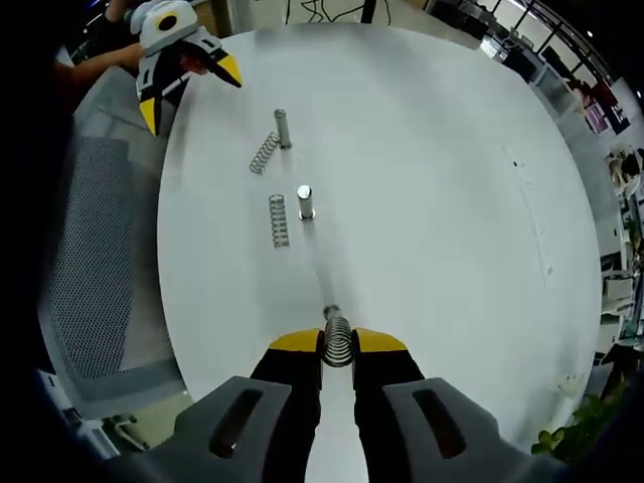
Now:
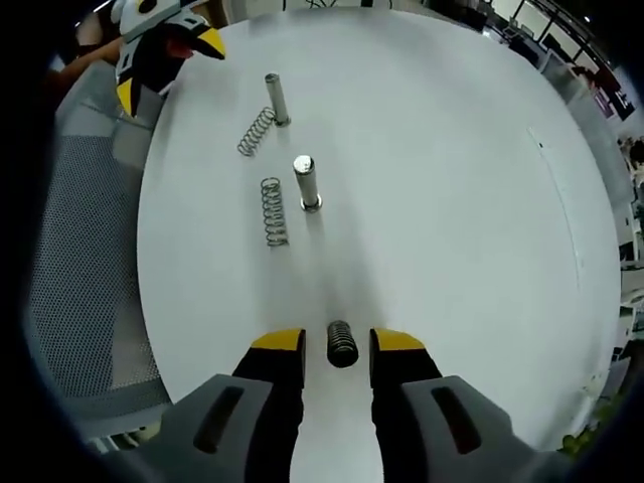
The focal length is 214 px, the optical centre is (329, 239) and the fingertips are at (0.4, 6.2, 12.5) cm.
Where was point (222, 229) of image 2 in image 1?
[237, 233]
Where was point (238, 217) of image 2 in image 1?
[250, 224]
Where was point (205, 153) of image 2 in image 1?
[220, 167]
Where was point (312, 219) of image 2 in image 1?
[308, 228]
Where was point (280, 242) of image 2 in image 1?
[283, 245]
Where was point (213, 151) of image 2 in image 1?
[227, 166]
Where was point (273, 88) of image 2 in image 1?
[279, 121]
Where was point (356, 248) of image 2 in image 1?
[342, 253]
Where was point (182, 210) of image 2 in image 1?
[200, 215]
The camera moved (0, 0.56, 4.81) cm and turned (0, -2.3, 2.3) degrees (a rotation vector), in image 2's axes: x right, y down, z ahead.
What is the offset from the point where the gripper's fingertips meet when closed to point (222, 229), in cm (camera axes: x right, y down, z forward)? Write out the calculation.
In image 1: (237, 233)
Lens distortion: small
Corrected for the turn = (237, 233) rotated by (0, 2.3, -2.3) degrees = (247, 237)
Shift in x = 247 − 222 = 25 px
Pixels from centre = 247 − 329 = -82 px
Depth = (focal length × move right − pixels from centre × move ahead) ÷ shift = (214 × 0 − (-82) × 4.81) ÷ 25 = (0 − (-394.42)) ÷ 25 = 394.42 ÷ 25 = 15.8 cm
Right of the camera ≈ -8.7 cm
Down from the camera ≈ -0.8 cm
From the fingertips = (right, down, depth) − fingertips = (-8.7, -0.8, 15.8) − (0.4, 6.2, 12.5) = (-9.1, -7.0, 3.3) cm
Would the fingertips close on that exact spot? no
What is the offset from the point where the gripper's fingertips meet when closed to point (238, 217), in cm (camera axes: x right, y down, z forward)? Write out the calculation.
In image 1: (250, 224)
Lens distortion: small
Corrected for the turn = (250, 224) rotated by (0, 2.3, -2.3) degrees = (259, 227)
Shift in x = 259 − 238 = 21 px
Pixels from centre = 259 − 329 = -70 px
Depth = (focal length × move right − pixels from centre × move ahead) ÷ shift = (214 × 0 − (-70) × 4.81) ÷ 21 = (0 − (-336.7)) ÷ 21 = 336.7 ÷ 21 = 16.0 cm
Right of the camera ≈ -7.3 cm
Down from the camera ≈ -1.7 cm
From the fingertips = (right, down, depth) − fingertips = (-7.3, -1.7, 16.0) − (0.4, 6.2, 12.5) = (-7.7, -7.9, 3.5) cm
Would the fingertips close on that exact spot? no
